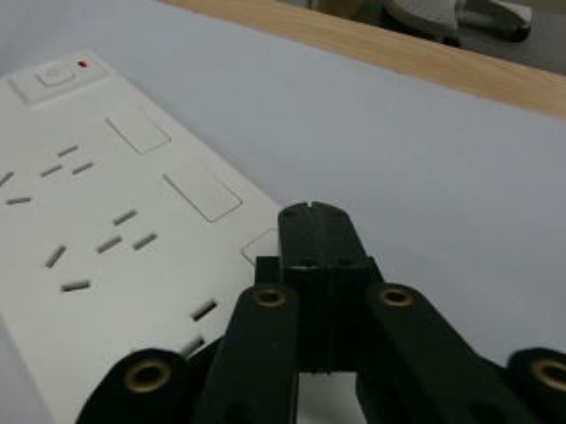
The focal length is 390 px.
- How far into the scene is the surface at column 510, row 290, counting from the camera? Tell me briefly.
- Close to 0.141 m.
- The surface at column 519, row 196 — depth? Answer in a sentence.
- The camera is 0.172 m from the surface at column 519, row 196.
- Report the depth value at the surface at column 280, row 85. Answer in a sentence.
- The camera is 0.221 m from the surface at column 280, row 85.
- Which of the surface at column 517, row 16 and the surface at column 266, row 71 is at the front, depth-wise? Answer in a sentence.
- Pretty sure it's the surface at column 266, row 71.
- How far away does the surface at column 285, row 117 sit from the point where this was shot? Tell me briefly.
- 0.202 m, roughly.
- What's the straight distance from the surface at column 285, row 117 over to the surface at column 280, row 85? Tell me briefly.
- Estimated: 0.030 m.
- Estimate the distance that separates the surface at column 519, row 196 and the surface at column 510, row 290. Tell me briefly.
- About 0.052 m, straight-line.
